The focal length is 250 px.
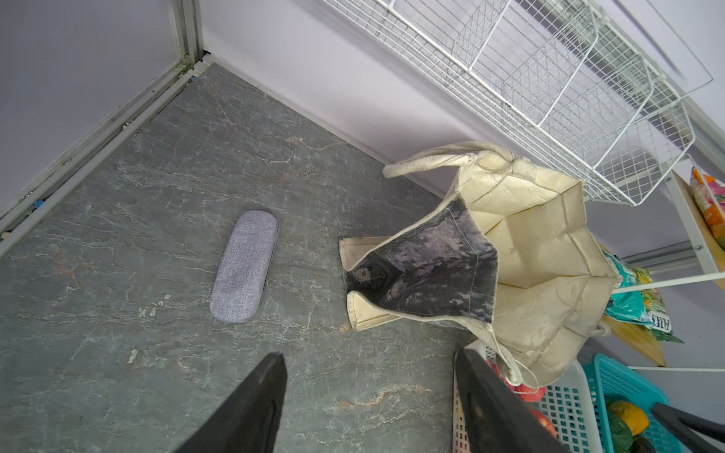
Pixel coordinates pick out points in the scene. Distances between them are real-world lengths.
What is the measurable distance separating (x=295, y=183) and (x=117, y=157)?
26.0 cm

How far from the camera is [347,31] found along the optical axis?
1.478 feet

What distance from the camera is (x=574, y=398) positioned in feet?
1.543

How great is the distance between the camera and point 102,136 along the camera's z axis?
388 mm

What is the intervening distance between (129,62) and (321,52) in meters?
0.315

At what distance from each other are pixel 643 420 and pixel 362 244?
2.314 ft

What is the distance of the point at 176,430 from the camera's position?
0.295 metres

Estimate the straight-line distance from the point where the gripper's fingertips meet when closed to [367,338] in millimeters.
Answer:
365

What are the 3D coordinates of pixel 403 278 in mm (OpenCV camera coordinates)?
(59, 82, 409)

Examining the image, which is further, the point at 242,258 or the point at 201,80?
the point at 201,80

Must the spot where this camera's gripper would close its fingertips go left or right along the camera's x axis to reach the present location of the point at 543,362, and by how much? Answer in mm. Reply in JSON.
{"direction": "right", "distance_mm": 241}

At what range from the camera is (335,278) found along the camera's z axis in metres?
0.451

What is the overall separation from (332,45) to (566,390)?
0.751 meters

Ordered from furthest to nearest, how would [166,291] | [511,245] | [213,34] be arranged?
[213,34]
[511,245]
[166,291]

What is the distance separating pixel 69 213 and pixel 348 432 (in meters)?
0.468

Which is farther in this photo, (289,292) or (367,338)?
(367,338)

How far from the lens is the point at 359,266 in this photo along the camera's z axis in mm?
469

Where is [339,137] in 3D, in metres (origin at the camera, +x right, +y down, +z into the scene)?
(-0.061, -0.184, 0.586)

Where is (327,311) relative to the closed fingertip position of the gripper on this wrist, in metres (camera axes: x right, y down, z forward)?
(-0.064, 0.085, 0.327)

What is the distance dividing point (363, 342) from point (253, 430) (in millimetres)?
381

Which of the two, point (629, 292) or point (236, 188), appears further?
point (629, 292)

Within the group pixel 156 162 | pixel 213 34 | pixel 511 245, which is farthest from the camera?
pixel 213 34

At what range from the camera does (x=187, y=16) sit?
465 millimetres

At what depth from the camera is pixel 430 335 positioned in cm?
48.9

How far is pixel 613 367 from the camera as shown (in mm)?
529

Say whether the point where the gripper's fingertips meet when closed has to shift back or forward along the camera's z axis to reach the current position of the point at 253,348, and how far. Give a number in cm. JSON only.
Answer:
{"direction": "forward", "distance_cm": 26.3}

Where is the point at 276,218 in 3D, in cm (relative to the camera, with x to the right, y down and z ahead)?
(-15.8, -0.8, 44.5)
